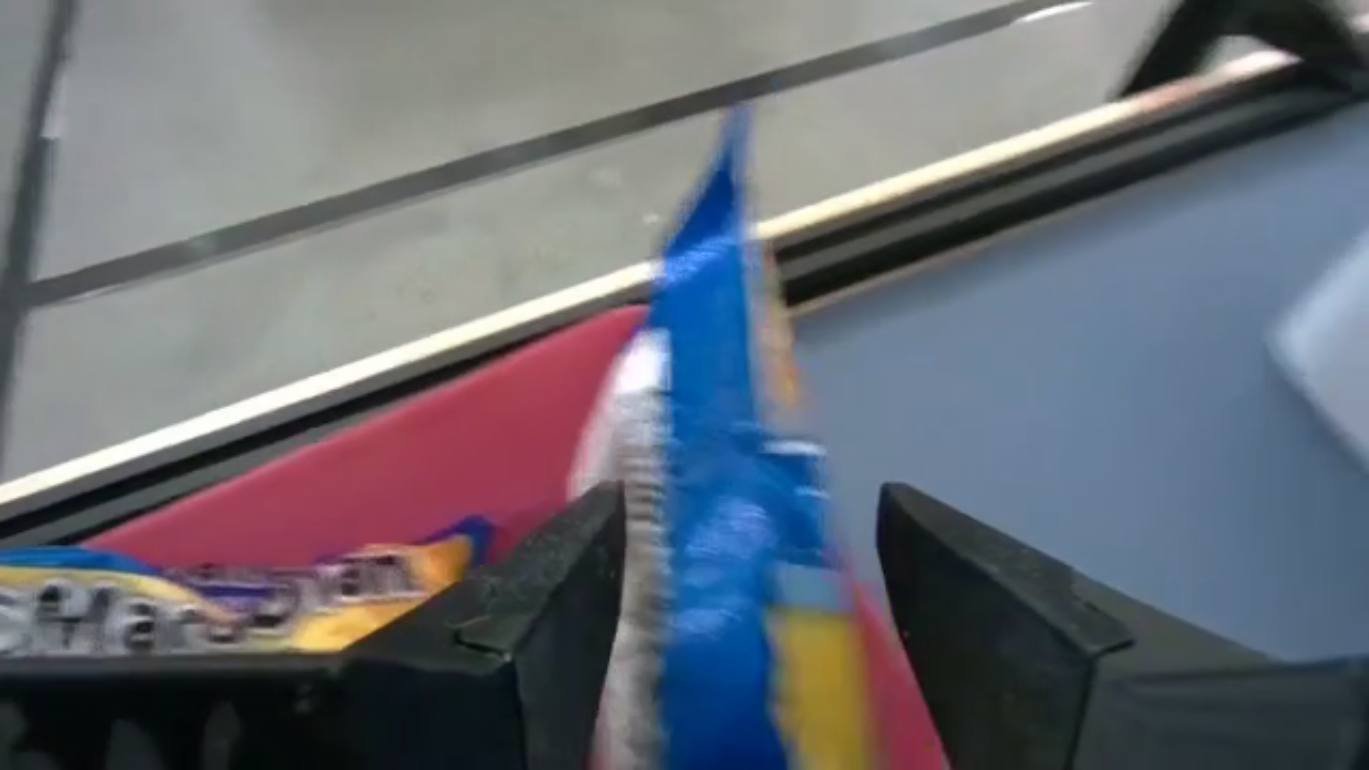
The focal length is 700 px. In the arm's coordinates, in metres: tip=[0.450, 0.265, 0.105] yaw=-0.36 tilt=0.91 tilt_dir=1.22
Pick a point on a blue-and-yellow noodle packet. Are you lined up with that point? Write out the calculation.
Blue-and-yellow noodle packet: at (717, 493)
Going straight down, the gripper lands at: (754, 512)
Offset right in the picture ≈ -0.006 m
Offset up in the picture ≈ -0.002 m
Picture right, in the arm's axes = (cos(yaw), sin(yaw)) = (cos(-0.36), sin(-0.36)) = (0.936, -0.352)
Picture up, in the arm's axes = (-sin(yaw), cos(yaw)) = (0.352, 0.936)
Move = offset right × picture right + offset up × picture up = -0.006 × (0.936, -0.352) + (-0.002) × (0.352, 0.936) = (-0.006, 0.000) m
New position = tip + move = (0.450, 0.265) + (-0.006, 0.000) = (0.444, 0.265) m
Distance to move = √((-0.006)² + 0.000²) = 0.006 m
Lined up (within 0.02 m)? 0.006 < 0.02, so yes
